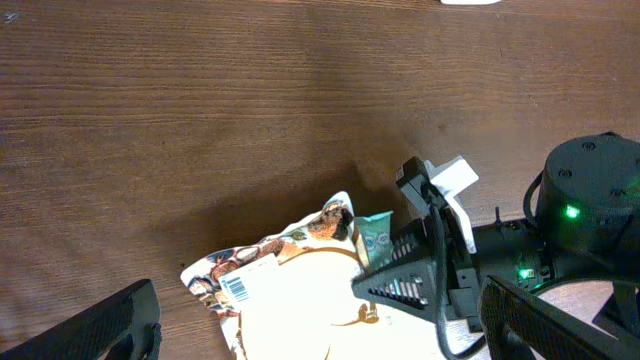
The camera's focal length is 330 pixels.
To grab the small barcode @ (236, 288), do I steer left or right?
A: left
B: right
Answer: A: left
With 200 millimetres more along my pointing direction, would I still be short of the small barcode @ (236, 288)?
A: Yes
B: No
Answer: B: No
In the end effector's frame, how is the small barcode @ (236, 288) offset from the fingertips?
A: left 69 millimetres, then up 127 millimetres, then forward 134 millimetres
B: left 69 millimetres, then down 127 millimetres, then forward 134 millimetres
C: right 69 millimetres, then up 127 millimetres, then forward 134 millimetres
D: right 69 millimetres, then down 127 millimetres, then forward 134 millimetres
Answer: B: left 69 millimetres, then down 127 millimetres, then forward 134 millimetres
